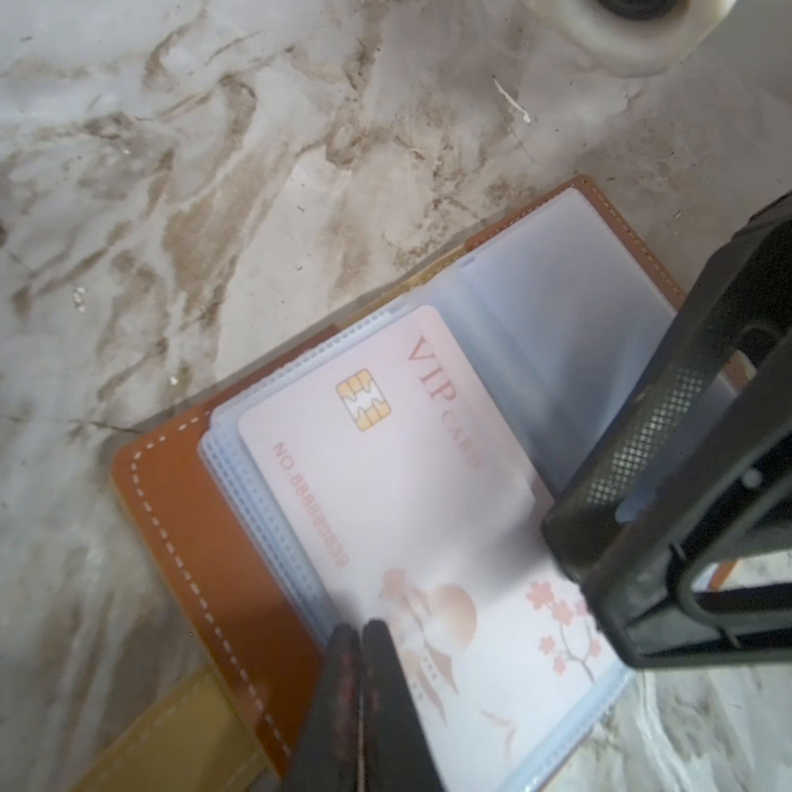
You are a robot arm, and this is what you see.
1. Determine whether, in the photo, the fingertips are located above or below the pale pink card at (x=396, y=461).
below
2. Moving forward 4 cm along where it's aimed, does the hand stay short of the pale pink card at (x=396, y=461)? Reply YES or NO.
NO
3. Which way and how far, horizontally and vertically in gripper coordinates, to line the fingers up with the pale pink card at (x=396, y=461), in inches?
0.4 to the right and 0.9 up
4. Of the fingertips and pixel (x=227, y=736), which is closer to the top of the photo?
the fingertips
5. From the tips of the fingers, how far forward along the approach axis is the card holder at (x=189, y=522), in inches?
0.6
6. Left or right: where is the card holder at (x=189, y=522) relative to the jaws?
left
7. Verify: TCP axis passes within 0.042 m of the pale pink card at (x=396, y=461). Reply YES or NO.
YES
